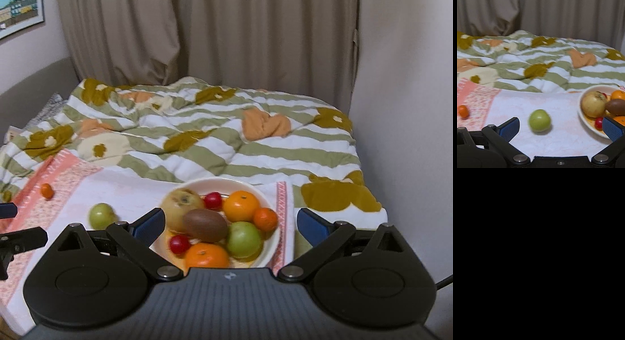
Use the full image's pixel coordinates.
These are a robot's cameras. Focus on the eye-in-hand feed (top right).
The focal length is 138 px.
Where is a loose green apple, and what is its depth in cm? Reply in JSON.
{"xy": [540, 120], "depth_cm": 30.7}
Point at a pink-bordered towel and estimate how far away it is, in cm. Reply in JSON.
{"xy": [557, 104], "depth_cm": 40.2}
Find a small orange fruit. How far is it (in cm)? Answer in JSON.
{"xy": [463, 111], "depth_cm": 31.0}
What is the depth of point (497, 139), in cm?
7.9
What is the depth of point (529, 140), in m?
0.306
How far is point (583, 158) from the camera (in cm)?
6.3
